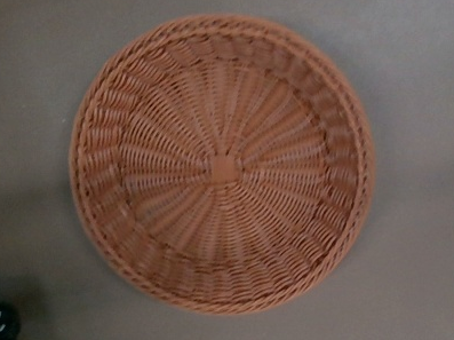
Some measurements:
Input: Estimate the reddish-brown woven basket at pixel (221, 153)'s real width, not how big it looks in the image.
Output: About 288 millimeters
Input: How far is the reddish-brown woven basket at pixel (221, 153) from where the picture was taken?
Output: About 465 millimeters
